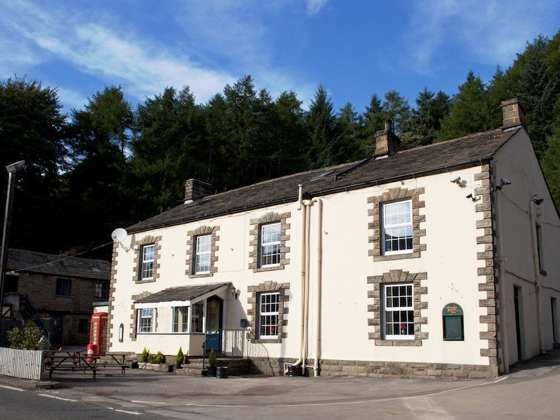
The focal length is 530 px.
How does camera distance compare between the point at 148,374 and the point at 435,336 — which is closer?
the point at 435,336

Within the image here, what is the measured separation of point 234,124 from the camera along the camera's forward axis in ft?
159

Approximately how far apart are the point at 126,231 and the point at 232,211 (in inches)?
295

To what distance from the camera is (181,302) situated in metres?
20.2

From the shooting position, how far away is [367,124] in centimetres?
5908

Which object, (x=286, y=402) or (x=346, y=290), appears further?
(x=346, y=290)

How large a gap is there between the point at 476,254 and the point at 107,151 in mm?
39623

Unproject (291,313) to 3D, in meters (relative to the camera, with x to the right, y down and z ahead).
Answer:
(0.42, 3.64, 18.80)

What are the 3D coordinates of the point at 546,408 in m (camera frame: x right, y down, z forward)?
(4.68, 3.49, 9.17)

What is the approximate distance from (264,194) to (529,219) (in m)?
10.5

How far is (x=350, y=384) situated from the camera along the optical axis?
48.3ft

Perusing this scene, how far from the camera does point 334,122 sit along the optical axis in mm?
50594

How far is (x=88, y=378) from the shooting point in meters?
16.5

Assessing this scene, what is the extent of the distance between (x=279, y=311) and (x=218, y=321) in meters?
3.15

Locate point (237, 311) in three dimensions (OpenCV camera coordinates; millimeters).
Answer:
(-1622, 3915, 20614)

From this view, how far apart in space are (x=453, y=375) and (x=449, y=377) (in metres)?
0.14

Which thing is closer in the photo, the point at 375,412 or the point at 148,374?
the point at 375,412

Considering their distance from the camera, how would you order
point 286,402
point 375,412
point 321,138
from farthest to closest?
point 321,138, point 286,402, point 375,412

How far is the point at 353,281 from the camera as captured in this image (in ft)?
56.8

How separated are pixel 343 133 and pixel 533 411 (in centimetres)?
4220

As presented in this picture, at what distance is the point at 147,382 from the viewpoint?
16054mm

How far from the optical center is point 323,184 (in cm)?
2002

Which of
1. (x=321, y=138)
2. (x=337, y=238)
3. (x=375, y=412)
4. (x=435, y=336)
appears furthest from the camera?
(x=321, y=138)
